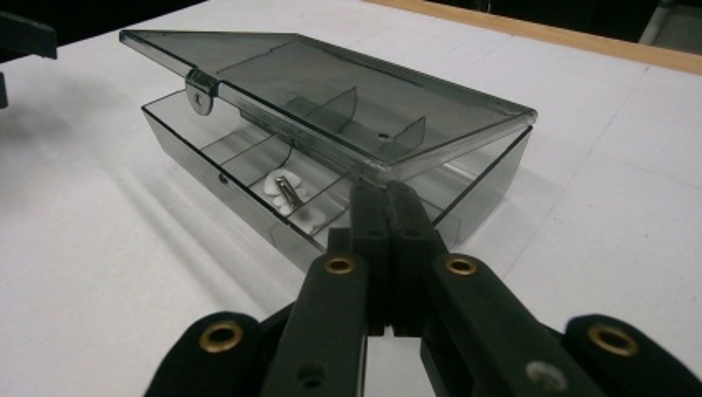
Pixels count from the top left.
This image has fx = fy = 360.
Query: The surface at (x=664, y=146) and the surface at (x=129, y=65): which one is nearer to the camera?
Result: surface at (x=664, y=146)
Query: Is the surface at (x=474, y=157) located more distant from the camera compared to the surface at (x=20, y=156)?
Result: Nope
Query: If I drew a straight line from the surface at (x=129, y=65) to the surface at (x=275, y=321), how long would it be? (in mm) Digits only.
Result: 399
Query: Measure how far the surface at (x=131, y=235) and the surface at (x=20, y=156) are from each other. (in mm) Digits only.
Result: 144
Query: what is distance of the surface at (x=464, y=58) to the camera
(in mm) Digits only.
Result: 333
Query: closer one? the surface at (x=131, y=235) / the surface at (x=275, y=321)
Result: surface at (x=275, y=321)
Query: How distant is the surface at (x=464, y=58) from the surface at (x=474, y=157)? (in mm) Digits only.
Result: 158
